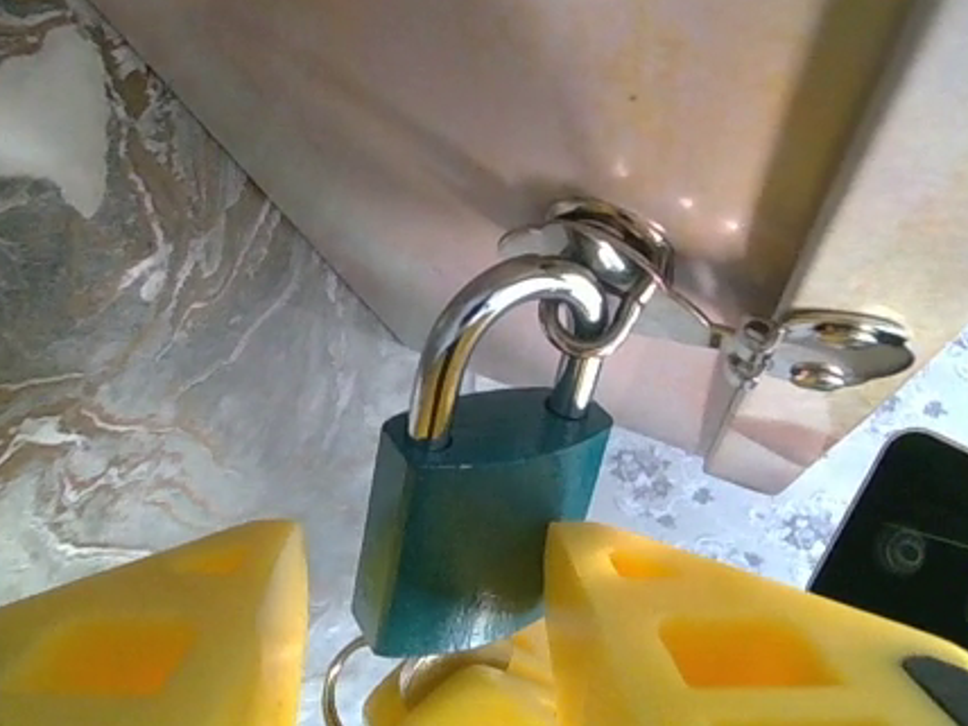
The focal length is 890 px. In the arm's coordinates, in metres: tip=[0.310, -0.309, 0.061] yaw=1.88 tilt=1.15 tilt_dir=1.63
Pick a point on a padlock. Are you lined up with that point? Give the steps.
Padlock: at (482, 469)
Where the gripper would land if it went straight down: (423, 568)
Gap right in the picture ≈ 0.004 m
Gap up in the picture ≈ 0.015 m
Picture right, in the arm's axes = (cos(yaw), sin(yaw)) = (cos(1.88), sin(1.88)) = (-0.304, 0.953)
Picture up, in the arm's axes = (-sin(yaw), cos(yaw)) = (-0.953, -0.304)
Move = gap right · picture right + gap up · picture up = 0.004 · (-0.304, 0.953) + 0.015 · (-0.953, -0.304) = (-0.016, -0.001) m
New position = tip + move = (0.310, -0.309) + (-0.016, -0.001) = (0.294, -0.310) m
Distance to move = √((-0.016)² + (-0.001)²) = 0.016 m
Lined up (within 0.02 m)? 0.016 < 0.02, so yes
